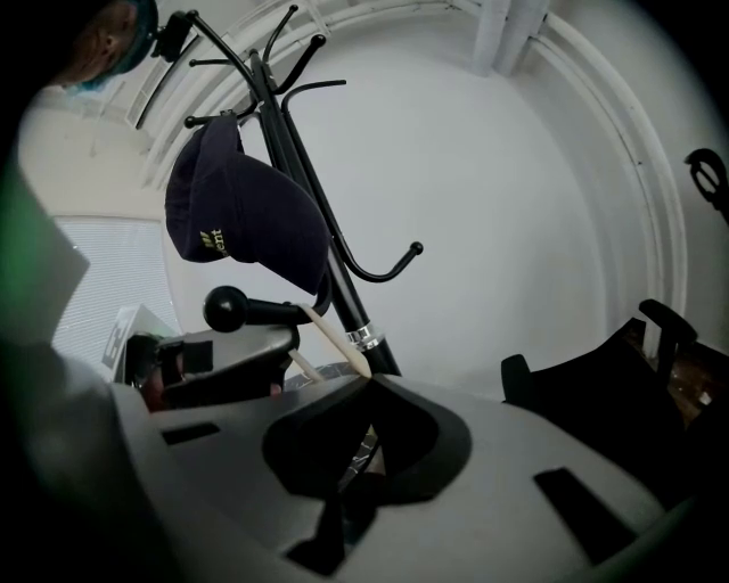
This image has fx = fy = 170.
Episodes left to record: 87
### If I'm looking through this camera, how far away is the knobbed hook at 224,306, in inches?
Around 2.3 in.

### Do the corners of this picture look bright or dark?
The corners are dark, as in a round fisheye view.

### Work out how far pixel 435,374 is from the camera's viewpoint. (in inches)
Depth: 30.6 in.

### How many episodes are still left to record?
There are 87 episodes left to record.

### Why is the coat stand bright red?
It's black, not red.

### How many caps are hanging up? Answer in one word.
One

